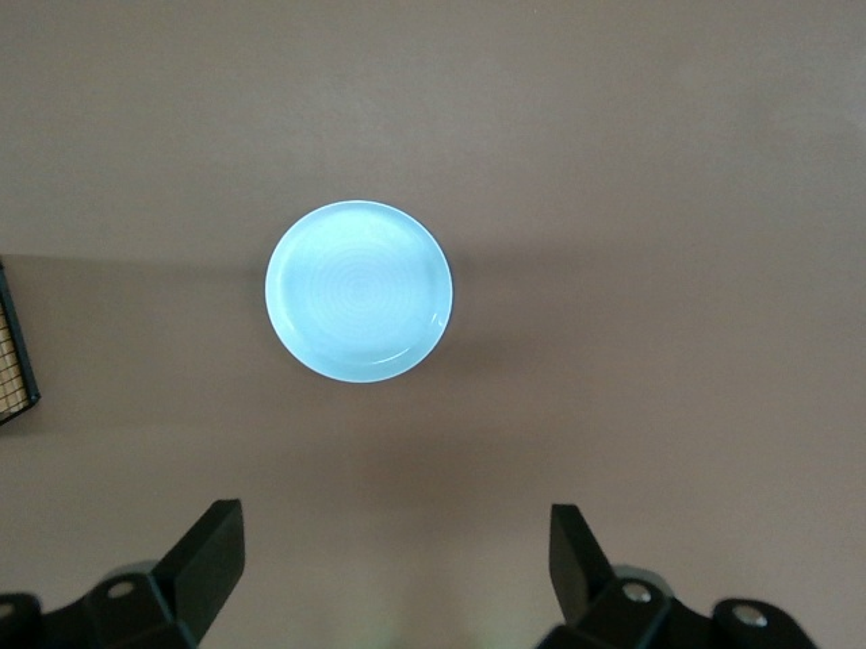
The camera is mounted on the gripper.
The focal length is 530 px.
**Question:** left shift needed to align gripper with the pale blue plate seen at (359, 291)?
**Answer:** yep

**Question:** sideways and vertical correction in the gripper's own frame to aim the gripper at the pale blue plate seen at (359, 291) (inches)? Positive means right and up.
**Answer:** -2.6, 2.0

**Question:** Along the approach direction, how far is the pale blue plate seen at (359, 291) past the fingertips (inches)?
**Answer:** 15.2

